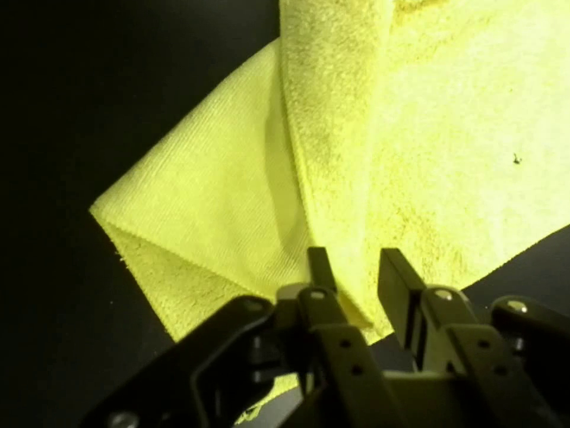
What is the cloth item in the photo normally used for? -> Wiping, drying or cleaning
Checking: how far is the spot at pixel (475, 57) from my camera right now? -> The depth is 9.7 inches.
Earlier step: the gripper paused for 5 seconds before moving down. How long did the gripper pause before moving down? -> 5 seconds
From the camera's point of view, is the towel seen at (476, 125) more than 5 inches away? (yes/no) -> yes
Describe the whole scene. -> A yellow cloth lies partly folded and crumpled on a dark, nearly black surface. The black fingers of a gripper reach in from the bottom of the view, over the lower edge of the cloth. The cloth has a small dark speck on its right side.
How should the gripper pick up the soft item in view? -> Pinch an edge and lift gently
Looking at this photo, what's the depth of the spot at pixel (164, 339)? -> I'd say 10.7 inches.
